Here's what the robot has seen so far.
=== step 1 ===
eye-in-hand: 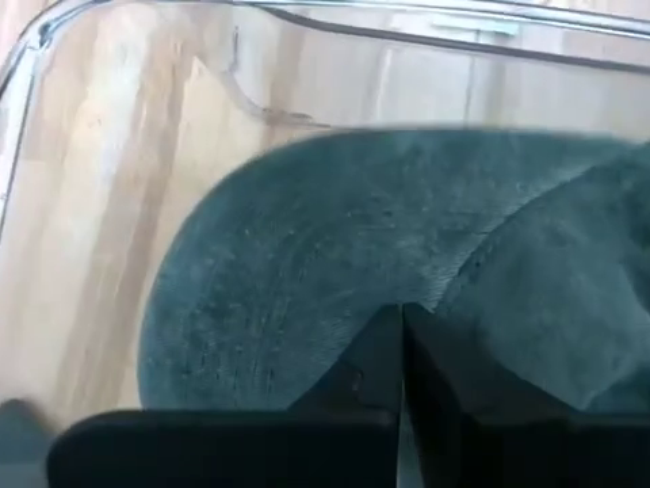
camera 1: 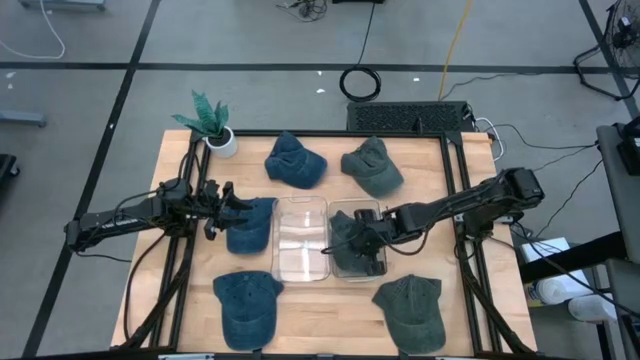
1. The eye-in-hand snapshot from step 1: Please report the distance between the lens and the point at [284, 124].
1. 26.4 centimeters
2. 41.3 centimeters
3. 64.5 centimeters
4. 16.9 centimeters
4. 16.9 centimeters
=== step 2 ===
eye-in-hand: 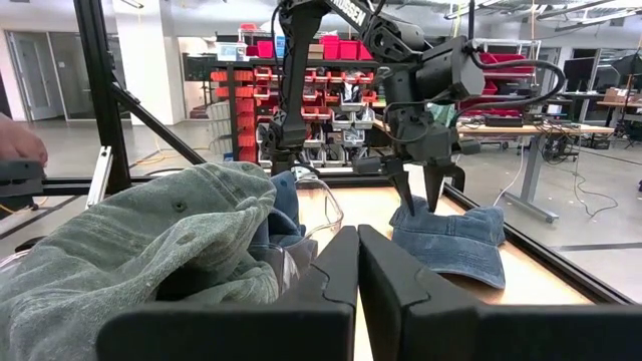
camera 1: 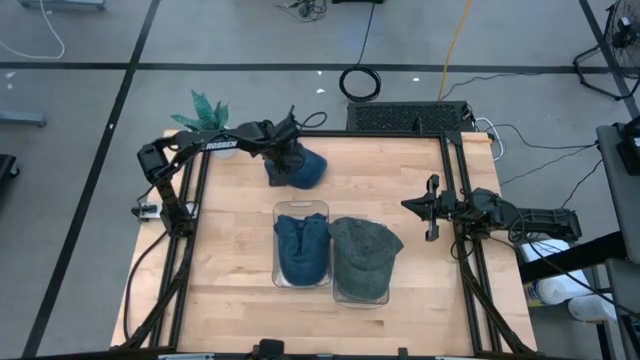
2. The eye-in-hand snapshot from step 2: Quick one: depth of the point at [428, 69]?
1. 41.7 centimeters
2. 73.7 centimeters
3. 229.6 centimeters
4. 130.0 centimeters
1. 41.7 centimeters
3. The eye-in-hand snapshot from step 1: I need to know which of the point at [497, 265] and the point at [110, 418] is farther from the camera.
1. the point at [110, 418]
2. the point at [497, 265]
2. the point at [497, 265]
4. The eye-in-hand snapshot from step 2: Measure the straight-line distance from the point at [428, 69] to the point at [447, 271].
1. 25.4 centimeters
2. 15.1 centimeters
1. 25.4 centimeters
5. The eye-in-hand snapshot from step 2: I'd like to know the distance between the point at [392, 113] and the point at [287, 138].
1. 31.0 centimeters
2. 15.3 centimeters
1. 31.0 centimeters
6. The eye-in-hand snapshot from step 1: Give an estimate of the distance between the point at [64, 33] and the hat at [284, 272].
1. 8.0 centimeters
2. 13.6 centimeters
2. 13.6 centimeters
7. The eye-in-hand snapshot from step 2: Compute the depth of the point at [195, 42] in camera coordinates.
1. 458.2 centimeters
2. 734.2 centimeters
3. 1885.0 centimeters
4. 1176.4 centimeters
1. 458.2 centimeters
